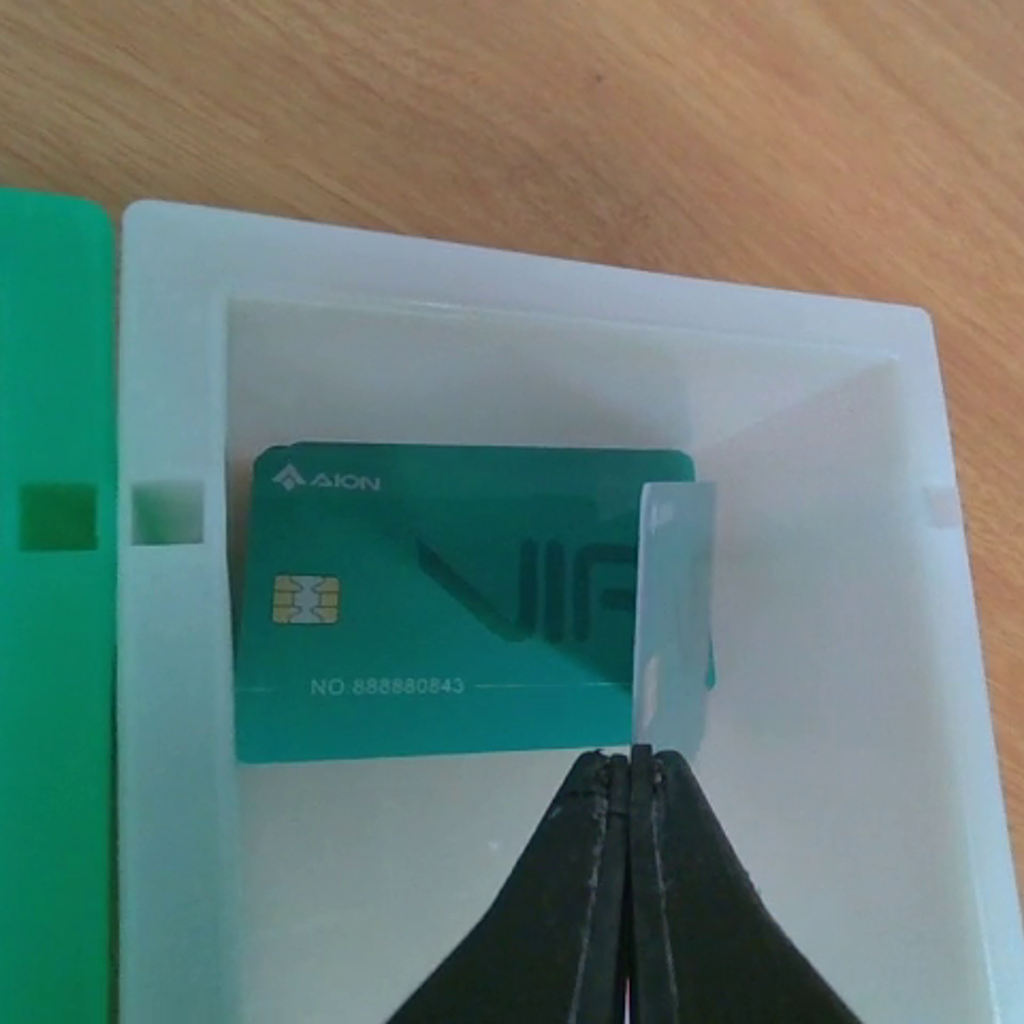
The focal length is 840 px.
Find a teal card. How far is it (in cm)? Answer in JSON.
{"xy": [440, 596], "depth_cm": 15.7}
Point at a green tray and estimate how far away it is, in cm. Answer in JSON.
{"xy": [30, 257], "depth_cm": 8.6}
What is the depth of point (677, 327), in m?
0.12
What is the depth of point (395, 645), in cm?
15.2
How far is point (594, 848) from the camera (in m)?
0.07
